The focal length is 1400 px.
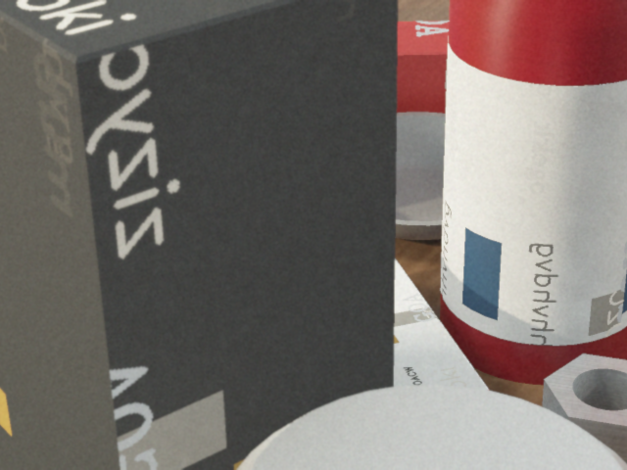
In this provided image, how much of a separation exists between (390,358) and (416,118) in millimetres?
281

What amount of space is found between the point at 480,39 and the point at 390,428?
194mm

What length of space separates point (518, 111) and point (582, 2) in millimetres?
35

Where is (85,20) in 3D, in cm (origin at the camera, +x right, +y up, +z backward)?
(-3.8, 3.6, -23.3)

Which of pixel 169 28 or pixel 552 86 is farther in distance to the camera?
pixel 552 86

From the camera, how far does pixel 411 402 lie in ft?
0.743

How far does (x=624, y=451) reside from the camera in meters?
0.394

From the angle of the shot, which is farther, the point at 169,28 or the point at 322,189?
the point at 322,189

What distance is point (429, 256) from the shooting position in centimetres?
50.5

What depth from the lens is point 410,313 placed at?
40.3 centimetres

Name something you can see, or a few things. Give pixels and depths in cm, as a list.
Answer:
- nut [613,392]: 41.7 cm

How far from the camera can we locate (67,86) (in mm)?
224

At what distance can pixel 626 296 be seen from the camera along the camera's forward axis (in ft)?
1.408

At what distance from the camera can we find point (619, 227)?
41.3 cm

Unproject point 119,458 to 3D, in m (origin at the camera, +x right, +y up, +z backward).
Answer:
(-0.036, -0.041, -0.257)

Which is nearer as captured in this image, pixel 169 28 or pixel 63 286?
pixel 169 28

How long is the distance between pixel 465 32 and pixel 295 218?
15.3 centimetres

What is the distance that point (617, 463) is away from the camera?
8.35 inches
